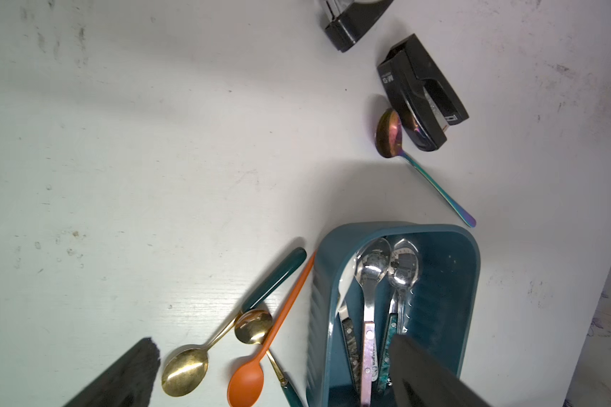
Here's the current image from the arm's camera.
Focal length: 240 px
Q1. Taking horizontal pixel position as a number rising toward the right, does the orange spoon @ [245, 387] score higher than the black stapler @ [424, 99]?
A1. no

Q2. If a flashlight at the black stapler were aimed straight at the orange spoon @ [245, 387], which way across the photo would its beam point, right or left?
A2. left

